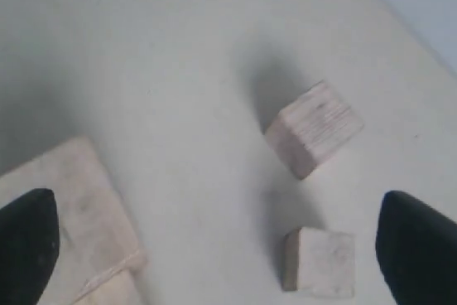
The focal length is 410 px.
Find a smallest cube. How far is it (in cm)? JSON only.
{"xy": [318, 259], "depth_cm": 27.7}
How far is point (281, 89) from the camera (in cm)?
37.6
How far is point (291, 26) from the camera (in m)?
0.407
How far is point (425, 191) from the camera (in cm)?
34.9
